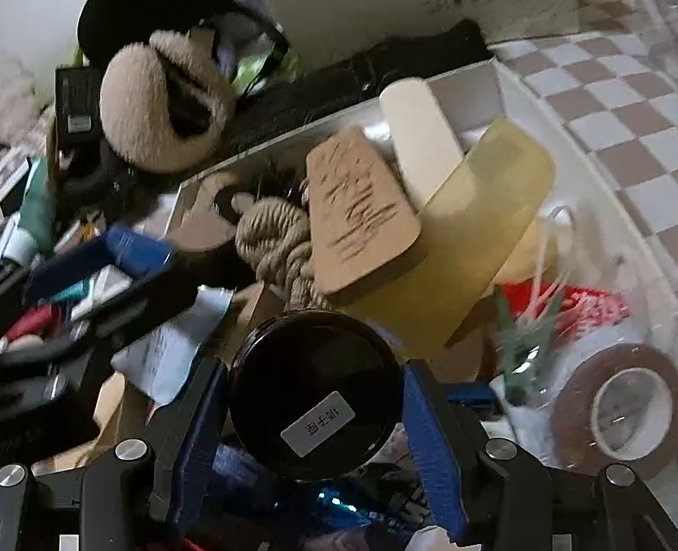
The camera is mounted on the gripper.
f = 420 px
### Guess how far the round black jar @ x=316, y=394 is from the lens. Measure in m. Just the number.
0.115

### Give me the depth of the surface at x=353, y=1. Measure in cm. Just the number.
34.4

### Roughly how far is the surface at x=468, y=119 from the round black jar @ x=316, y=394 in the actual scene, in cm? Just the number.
25.3

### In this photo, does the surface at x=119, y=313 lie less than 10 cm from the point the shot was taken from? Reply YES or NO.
NO.

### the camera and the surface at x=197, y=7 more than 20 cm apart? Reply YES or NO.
YES.

